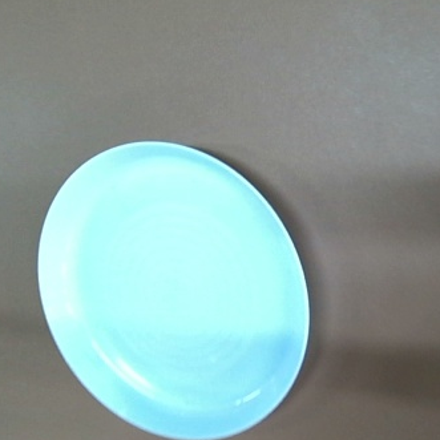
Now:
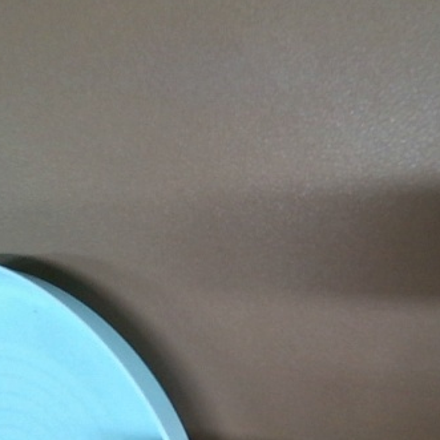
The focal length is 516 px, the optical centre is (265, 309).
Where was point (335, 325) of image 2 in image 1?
[386, 176]
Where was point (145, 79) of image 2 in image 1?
[276, 35]
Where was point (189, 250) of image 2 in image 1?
[300, 138]
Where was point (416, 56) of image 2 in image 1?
[435, 23]
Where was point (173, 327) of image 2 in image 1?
[287, 186]
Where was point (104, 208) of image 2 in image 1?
[245, 114]
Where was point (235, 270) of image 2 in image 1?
[328, 148]
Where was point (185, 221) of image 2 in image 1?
[298, 120]
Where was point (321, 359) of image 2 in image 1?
[377, 197]
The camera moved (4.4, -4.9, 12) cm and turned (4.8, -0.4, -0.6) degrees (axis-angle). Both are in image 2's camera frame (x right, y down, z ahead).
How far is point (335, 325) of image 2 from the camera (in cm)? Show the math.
Match in image 1: (386, 176)
Lens distortion: small
Corrected for the turn = (386, 176) rotated by (-4.8, 0.4, 0.6) degrees = (389, 222)
Shift in y = 222 - 325 = -103 px
Pixels from centre = 222 - 309 = -87 px
Depth = (focal length * move down - pixels from centre * move ahead) / shift = (516 * (-4.9) - (-87) * 12) / (-103) = (-2528.4 - (-1044)) / (-103) = -1484.4 / (-103) = 14.4 cm
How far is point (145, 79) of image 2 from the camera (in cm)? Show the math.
Match in image 1: (276, 35)
Lens distortion: small
Corrected for the turn = (276, 35) rotated by (-4.8, 0.4, 0.6) degrees = (282, 88)
Shift in x = 282 - 145 = 137 px
Pixels from centre = 282 - 265 = 17 px
Depth = (focal length * move right - pixels from centre * move ahead) / shift = (516 * 4.4 - 17 * 12) / 137 = (2270.4 - 204) / 137 = 2066.4 / 137 = 15.1 cm
